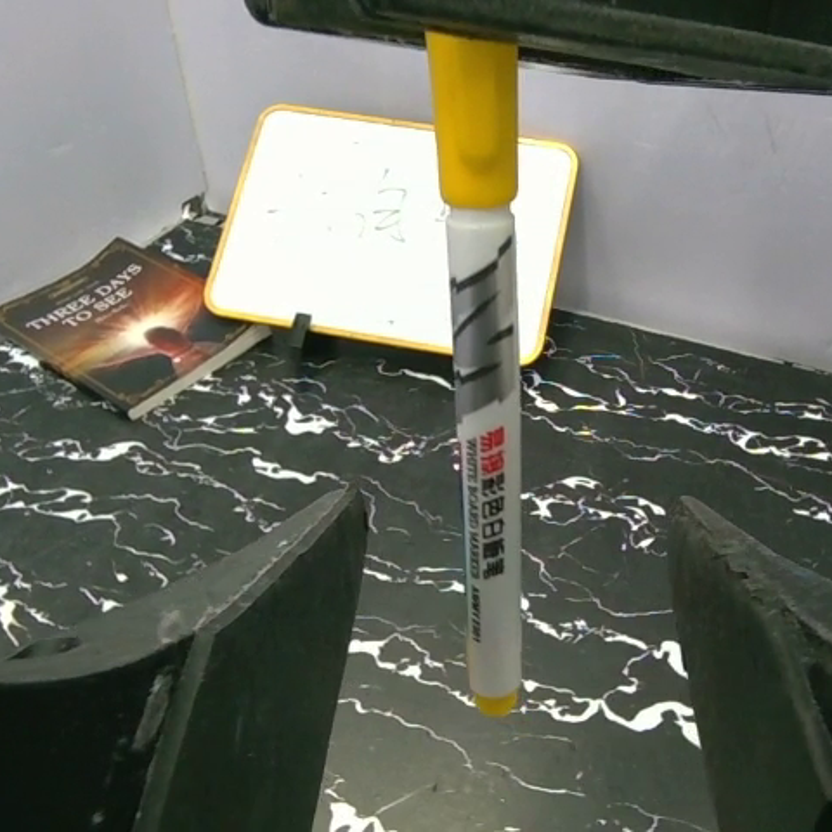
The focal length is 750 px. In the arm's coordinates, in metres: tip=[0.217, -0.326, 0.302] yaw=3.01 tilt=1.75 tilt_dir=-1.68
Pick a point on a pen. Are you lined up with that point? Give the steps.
Pen: at (472, 65)
Where the gripper would land if it went straight down: (512, 517)
Gap right in the picture: about -0.010 m
Gap up in the picture: about -0.006 m, ignoring height (the point only appears above the landing spot because of the viewpoint)
Picture right, in the arm's axes = (cos(yaw), sin(yaw)) = (cos(3.01), sin(3.01)) = (-0.991, 0.131)
Picture up, in the arm's axes = (-sin(yaw), cos(yaw)) = (-0.131, -0.991)
Move = gap right * picture right + gap up * picture up = -0.010 * (-0.991, 0.131) + (-0.006) * (-0.131, -0.991) = (0.011, 0.005) m
Goal = tip + move = (0.217, -0.326) + (0.011, 0.005) = (0.228, -0.321) m
Length of the move = sqrt(0.011^2 + 0.005^2) = 0.012 m
Lined up (within 0.02 m)? 0.012 < 0.02, so yes
